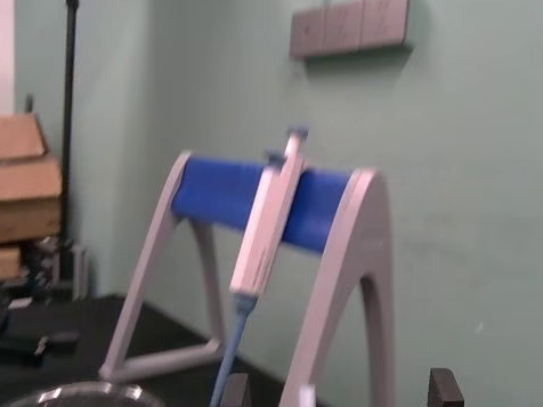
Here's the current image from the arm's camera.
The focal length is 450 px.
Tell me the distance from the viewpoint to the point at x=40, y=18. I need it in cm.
211.1 centimetres
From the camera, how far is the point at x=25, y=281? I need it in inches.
17.5 inches
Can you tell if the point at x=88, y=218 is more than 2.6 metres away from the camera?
no
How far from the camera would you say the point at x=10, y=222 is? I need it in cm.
171.7 centimetres
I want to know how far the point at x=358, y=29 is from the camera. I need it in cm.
77.8 centimetres
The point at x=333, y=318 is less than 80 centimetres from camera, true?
yes
